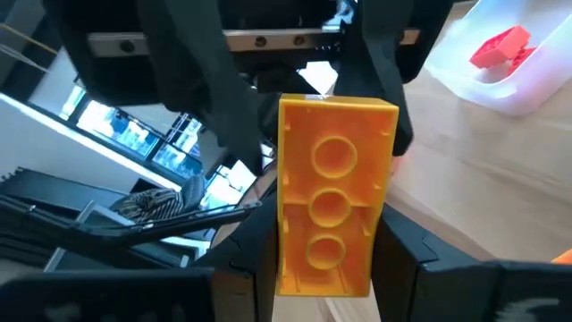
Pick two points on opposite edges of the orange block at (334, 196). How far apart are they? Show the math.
Real size ≈ 3.1 cm
Edges: (278, 194), (383, 199)
Apparent size = √((383 − 278)² + (199 − 194)²) = 105 px
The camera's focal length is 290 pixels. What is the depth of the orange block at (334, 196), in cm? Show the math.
Depth = focal length × real size ÷ apparent size = 290 × 3.1 ÷ 105 = 8.6 cm
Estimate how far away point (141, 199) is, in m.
1.889
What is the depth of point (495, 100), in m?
0.301
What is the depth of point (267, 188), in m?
0.638
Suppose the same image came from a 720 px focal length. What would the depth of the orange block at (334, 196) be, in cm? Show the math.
Depth = focal length × real size ÷ apparent size = 720 × 3.1 ÷ 105 = 21.3 cm
